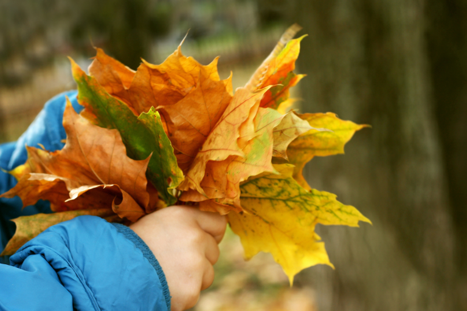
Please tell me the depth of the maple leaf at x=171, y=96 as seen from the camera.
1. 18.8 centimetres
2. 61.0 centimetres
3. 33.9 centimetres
3
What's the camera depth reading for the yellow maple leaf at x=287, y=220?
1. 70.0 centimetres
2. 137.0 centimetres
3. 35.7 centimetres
3
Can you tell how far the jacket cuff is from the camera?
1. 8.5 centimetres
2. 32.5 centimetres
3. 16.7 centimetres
2
